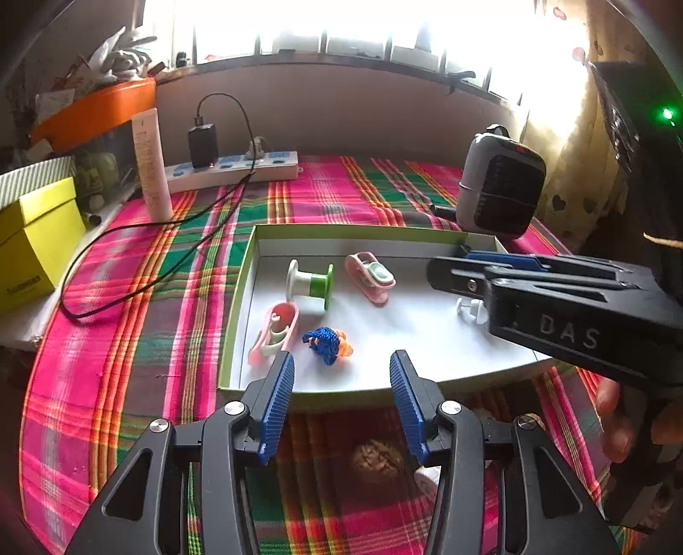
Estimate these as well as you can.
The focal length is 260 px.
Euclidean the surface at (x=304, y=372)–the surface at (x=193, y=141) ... 37.4 centimeters.
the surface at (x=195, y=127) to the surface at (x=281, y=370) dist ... 40.2 centimeters.
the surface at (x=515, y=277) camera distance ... 8.5 centimeters.
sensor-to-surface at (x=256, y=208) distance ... 29.8 centimeters.
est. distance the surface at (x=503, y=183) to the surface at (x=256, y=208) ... 29.7 centimeters.
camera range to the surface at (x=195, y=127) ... 30.4 centimeters.
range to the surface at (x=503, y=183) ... 24.7 centimeters.
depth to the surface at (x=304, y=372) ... 16.1 centimeters.
